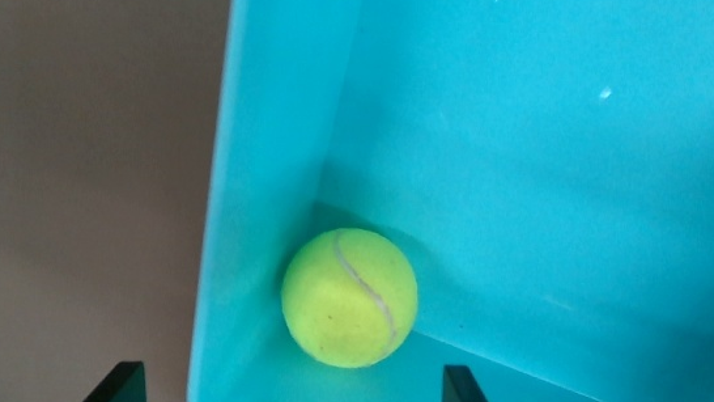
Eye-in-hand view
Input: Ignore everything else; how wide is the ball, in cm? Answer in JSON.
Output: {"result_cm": 6.4}
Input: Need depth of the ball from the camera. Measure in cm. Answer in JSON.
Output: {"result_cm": 22.4}
